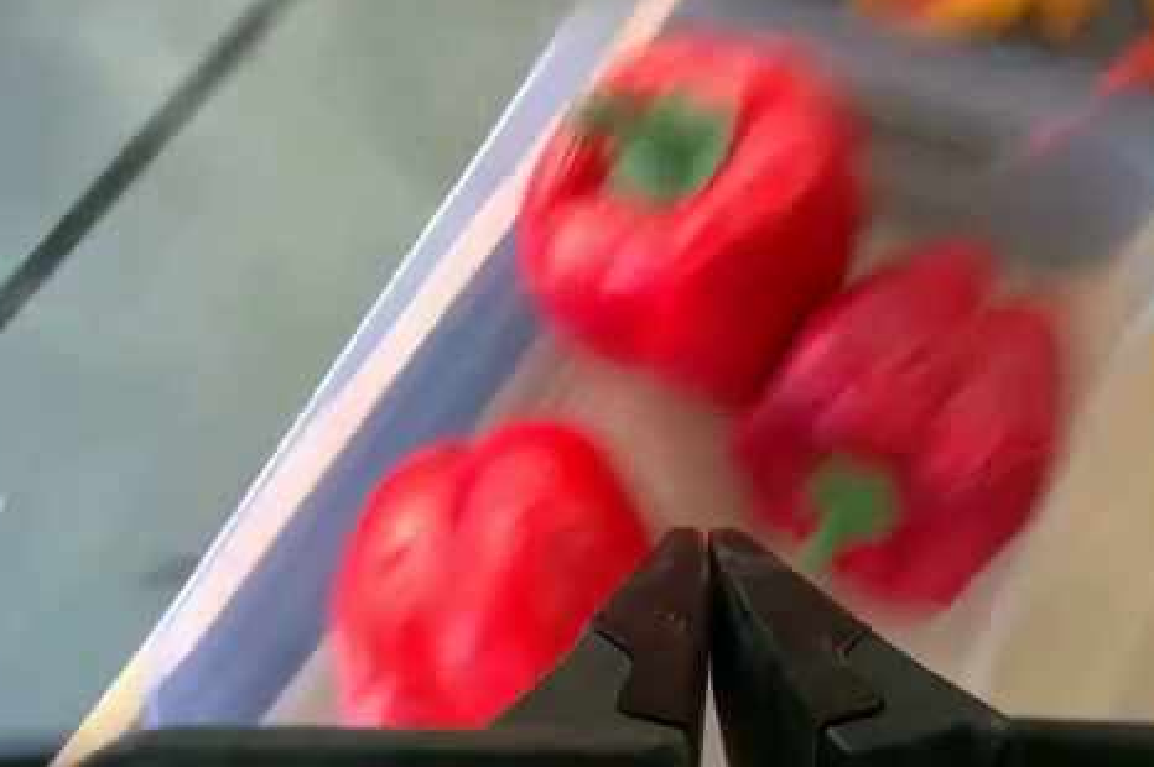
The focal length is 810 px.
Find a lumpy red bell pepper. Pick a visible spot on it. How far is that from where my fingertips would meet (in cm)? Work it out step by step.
Where the fingertips would meet: pixel (713, 570), depth ≈ 11.0 cm
Lumpy red bell pepper: pixel (692, 214), depth ≈ 15.8 cm
Ahead = object depth − fingertip depth = 15.8 − 11.0 = 4.8 cm
Right of the fingertips ≈ 0.0 cm
Down from the fingertips ≈ -6.2 cm
Distance = √(ahead² + right² + down²) = √(4.8² + 0.0² + (-6.2)²) = 7.8 cm
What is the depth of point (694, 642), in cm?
7.2
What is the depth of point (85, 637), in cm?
119.1
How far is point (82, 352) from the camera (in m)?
1.35
